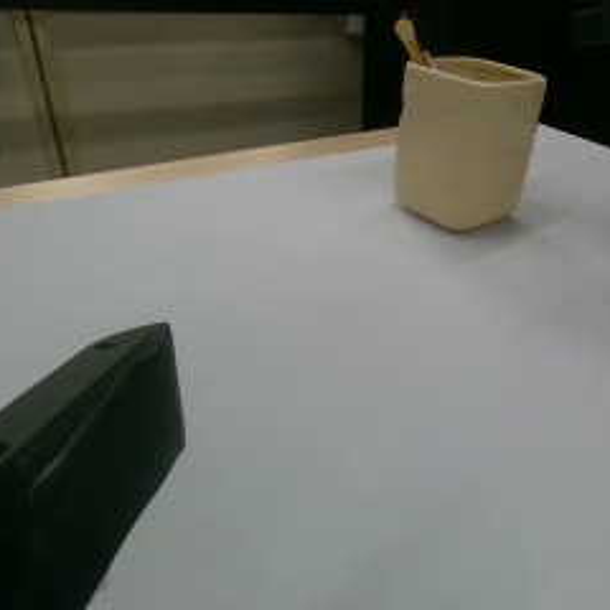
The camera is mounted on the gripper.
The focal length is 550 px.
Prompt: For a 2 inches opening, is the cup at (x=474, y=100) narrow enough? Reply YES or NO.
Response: NO

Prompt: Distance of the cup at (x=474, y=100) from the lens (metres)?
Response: 0.360 metres

